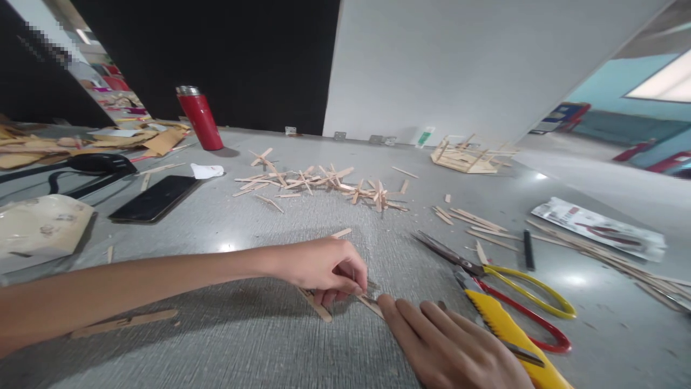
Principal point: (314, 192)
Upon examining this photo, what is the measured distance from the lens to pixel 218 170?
0.45 m

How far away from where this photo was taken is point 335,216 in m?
0.35

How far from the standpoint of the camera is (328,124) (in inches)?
28.86

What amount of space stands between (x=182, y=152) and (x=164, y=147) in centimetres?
5.2

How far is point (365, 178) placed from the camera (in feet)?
1.62

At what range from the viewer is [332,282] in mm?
197

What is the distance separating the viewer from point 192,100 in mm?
453

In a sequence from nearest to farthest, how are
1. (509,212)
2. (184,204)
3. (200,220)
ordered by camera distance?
1. (200,220)
2. (184,204)
3. (509,212)

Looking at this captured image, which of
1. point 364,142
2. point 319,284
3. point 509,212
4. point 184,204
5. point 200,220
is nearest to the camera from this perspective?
point 319,284

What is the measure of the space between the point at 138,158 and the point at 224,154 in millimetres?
218

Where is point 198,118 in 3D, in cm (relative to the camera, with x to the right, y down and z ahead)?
(-32.1, -27.4, 48.6)

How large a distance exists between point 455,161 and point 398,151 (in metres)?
0.19

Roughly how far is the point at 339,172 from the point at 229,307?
1.228 feet

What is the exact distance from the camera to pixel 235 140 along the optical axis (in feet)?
2.16

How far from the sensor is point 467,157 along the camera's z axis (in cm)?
64.5

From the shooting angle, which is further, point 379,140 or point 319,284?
point 379,140

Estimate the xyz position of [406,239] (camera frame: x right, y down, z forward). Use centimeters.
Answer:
(16.4, 11.1, 31.2)

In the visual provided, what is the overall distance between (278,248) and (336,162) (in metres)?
0.45

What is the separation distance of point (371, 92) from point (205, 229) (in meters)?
0.75

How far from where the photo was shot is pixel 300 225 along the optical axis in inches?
12.78

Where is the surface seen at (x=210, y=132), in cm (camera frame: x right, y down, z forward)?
(-31.0, -24.0, 52.3)

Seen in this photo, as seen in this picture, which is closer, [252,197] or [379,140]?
[252,197]
